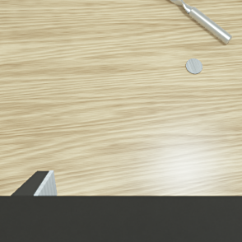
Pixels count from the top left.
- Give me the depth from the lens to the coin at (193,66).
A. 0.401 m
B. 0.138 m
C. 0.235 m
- A
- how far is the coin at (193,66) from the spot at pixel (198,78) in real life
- 0.015 m.
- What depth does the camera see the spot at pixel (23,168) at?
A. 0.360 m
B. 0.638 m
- A
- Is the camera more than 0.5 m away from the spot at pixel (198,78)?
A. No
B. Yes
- A
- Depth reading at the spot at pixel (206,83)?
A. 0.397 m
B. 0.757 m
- A
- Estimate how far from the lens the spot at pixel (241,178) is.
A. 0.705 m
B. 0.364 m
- B
